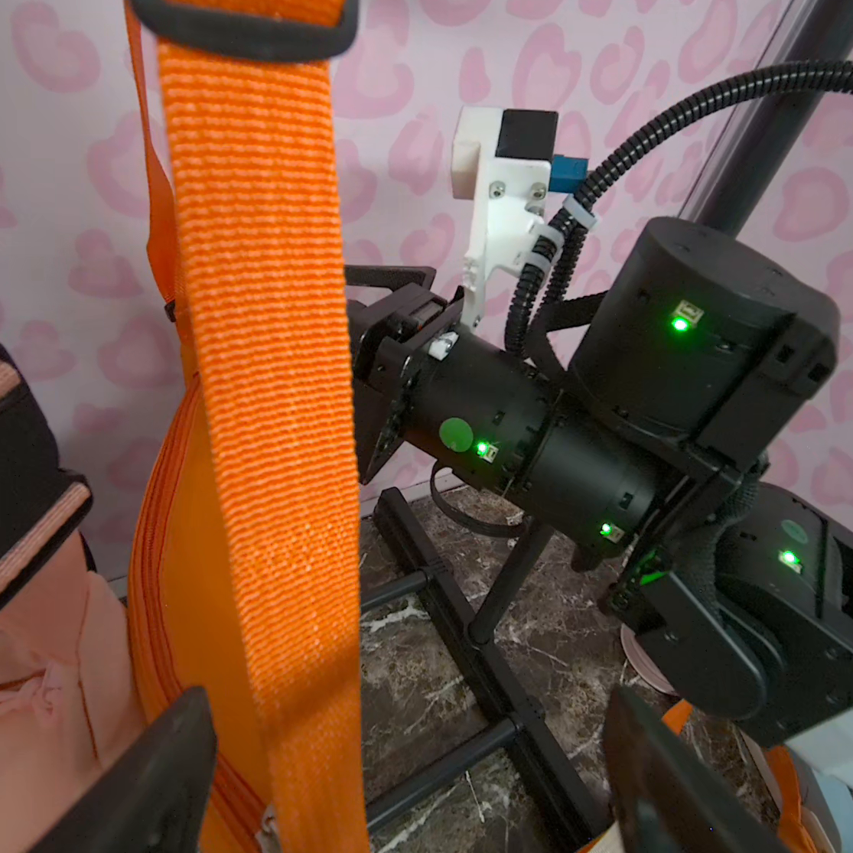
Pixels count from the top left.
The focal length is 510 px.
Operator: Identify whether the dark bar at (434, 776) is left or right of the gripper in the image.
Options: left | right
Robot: right
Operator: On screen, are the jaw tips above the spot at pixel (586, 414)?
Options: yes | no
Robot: no
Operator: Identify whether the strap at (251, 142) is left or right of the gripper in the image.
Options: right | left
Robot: left
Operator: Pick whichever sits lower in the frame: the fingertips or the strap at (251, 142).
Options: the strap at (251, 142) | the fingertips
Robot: the fingertips
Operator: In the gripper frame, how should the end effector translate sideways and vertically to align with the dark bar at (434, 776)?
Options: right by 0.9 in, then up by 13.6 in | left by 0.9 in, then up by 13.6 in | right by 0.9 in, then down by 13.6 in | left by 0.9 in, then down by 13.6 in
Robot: right by 0.9 in, then down by 13.6 in
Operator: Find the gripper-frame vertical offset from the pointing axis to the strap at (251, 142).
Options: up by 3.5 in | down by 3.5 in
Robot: up by 3.5 in
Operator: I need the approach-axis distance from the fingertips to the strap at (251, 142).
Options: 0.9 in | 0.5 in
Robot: 0.5 in
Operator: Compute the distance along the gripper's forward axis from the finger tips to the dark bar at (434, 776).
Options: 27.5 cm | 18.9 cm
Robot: 18.9 cm
